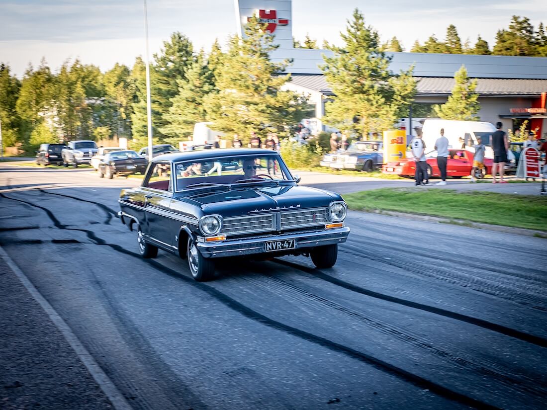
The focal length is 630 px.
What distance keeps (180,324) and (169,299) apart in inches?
40.9

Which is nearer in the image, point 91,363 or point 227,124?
point 91,363

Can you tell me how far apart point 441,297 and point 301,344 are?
2110mm

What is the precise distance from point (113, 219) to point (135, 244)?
4.12 meters

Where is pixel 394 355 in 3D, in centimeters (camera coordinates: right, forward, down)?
(93, 488, 117)

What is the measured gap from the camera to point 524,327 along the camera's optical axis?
18.1ft

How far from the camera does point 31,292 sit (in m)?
7.43

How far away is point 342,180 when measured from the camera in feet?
83.3

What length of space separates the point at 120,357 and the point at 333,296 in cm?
260

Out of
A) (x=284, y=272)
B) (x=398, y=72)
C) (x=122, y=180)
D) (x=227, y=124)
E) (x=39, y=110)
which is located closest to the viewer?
(x=284, y=272)

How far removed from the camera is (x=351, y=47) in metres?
38.4

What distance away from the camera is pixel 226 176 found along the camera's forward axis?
28.5 feet

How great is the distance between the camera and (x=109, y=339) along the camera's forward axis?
18.2 ft

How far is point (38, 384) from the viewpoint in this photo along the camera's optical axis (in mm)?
4469

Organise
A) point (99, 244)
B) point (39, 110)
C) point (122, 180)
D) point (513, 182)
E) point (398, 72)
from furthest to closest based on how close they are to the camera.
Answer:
point (39, 110), point (398, 72), point (122, 180), point (513, 182), point (99, 244)

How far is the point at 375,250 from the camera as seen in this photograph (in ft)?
32.3

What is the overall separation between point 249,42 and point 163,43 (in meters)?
26.5

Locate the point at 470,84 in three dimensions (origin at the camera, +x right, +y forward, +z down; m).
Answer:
(14.27, 45.66, -8.77)

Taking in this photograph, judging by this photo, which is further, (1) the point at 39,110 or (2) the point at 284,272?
(1) the point at 39,110

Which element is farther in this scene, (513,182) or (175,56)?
(175,56)

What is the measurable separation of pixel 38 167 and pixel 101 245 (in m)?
44.5

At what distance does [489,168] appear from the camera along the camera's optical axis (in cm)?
2617

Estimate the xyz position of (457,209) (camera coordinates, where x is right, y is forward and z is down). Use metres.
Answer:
(4.22, 14.45, 0.10)
